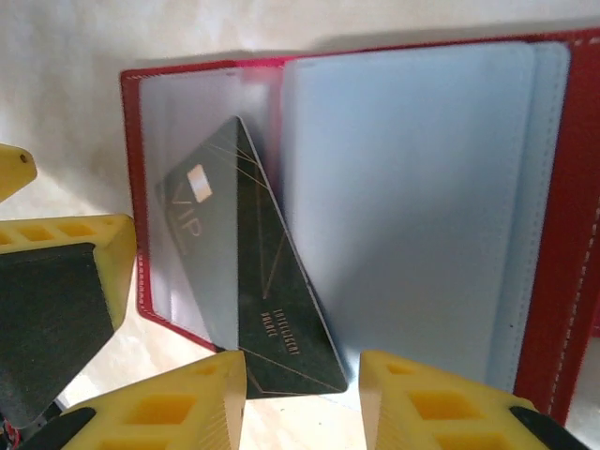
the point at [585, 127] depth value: 0.07m
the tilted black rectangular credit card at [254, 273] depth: 0.12m
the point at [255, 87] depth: 0.11m
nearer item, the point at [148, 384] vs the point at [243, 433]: the point at [148, 384]
